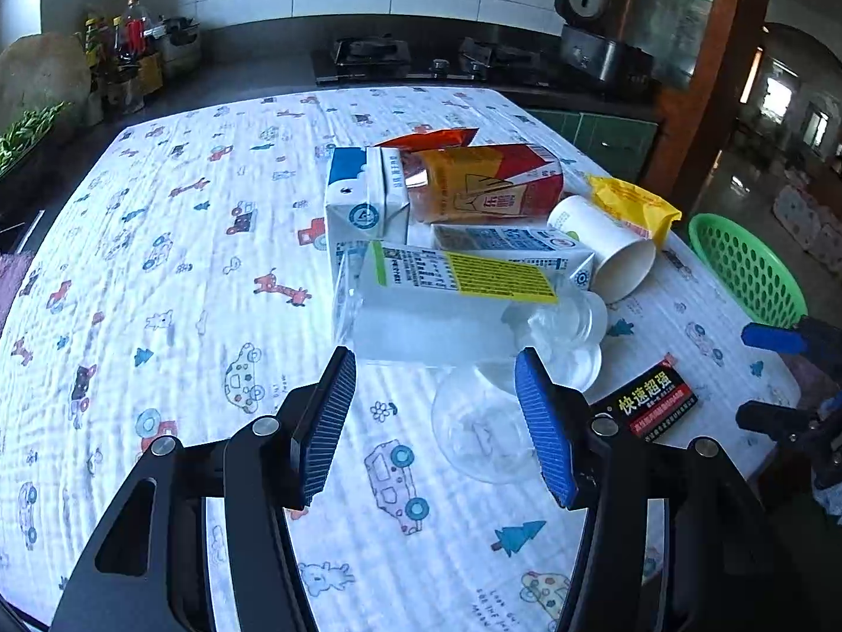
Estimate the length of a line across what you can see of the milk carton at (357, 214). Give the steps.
True size ≈ 4.0 cm
Opposite edges: (325, 214), (409, 214)
Size in pixels = 409 - 325 = 84 px
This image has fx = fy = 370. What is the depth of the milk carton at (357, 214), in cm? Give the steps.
Distance from the camera = focal length · true size / size in pixels = 370 · 4.0 / 84 = 17.6 cm
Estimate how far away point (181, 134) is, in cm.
45.2
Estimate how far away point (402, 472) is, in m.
0.173
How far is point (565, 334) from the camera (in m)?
0.218
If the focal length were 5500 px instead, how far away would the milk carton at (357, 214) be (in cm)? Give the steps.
Distance from the camera = focal length · true size / size in pixels = 5500 · 4.0 / 84 = 261.9 cm
